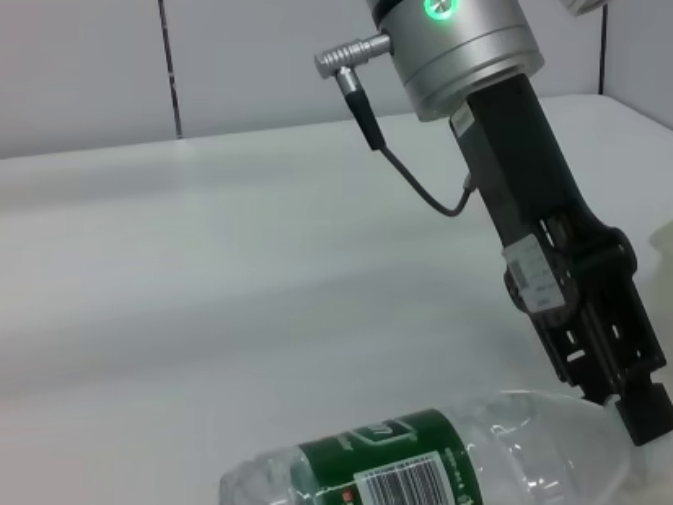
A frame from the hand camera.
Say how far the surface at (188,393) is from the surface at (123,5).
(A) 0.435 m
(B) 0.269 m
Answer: A
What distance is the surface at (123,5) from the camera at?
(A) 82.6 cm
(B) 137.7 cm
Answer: A
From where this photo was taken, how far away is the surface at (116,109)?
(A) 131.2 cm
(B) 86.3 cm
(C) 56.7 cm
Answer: B
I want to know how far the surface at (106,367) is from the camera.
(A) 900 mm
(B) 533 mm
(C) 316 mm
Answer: B
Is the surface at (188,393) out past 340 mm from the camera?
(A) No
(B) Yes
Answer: B
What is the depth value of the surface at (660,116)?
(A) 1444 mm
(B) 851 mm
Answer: B
